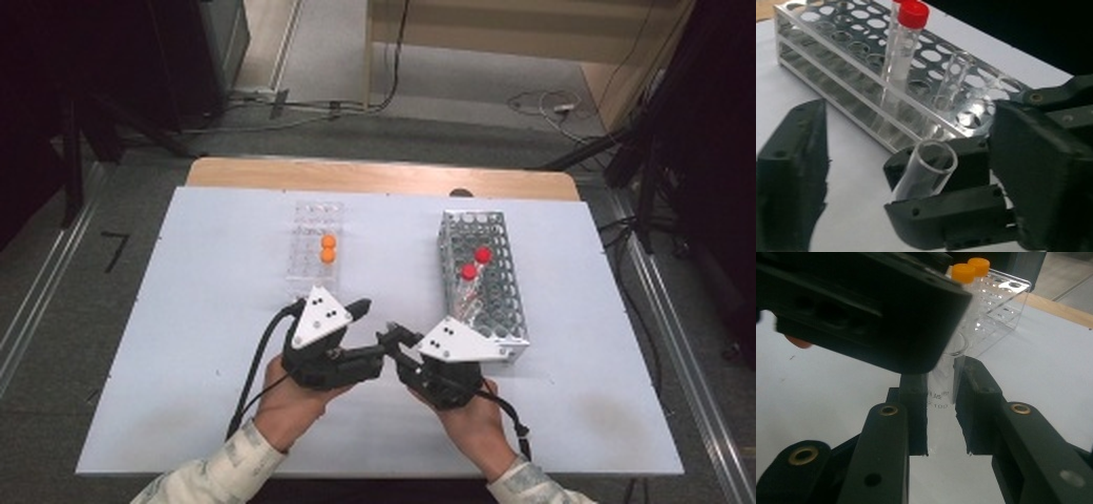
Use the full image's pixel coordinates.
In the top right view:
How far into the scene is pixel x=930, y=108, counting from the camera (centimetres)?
25.0
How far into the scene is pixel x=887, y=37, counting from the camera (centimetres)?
31.3
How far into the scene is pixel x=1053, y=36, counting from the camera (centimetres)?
101.6
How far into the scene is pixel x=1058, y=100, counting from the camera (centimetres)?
14.2
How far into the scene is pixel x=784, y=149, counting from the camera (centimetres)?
7.2
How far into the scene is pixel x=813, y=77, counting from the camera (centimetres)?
33.6
